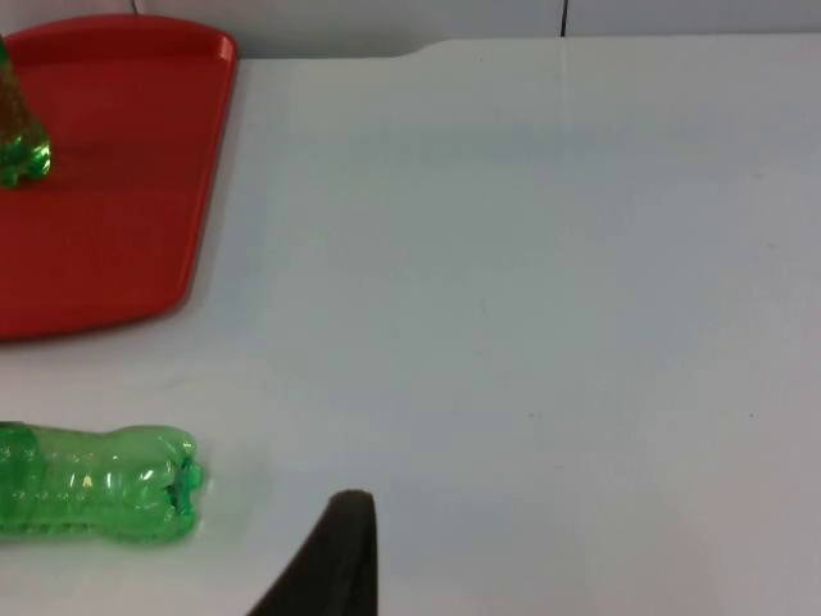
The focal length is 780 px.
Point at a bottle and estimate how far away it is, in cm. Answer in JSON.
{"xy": [121, 484], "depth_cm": 39.8}
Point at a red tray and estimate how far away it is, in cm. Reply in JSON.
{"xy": [130, 93], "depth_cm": 69.4}
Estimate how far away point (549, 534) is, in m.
0.411
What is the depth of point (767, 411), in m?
0.453
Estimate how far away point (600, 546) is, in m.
0.406
